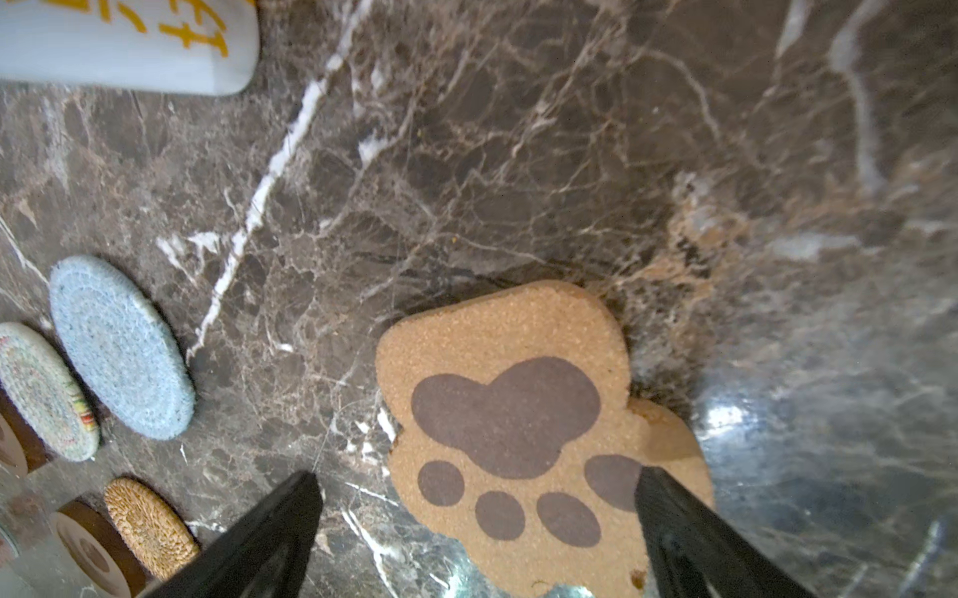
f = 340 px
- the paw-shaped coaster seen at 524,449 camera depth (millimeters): 117
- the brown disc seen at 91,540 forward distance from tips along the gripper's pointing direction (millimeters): 120
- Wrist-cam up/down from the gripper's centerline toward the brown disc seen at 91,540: down
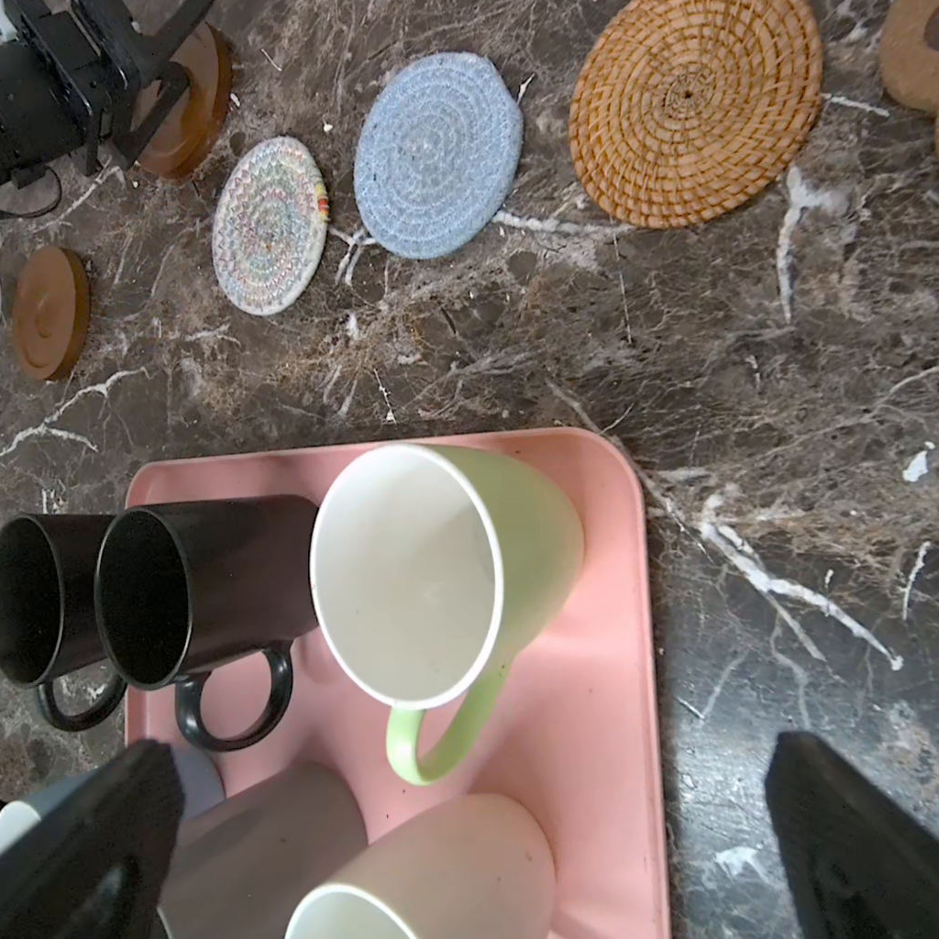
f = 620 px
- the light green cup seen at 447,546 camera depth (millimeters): 271
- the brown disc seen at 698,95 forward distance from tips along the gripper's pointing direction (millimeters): 233
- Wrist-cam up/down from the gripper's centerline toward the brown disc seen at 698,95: up
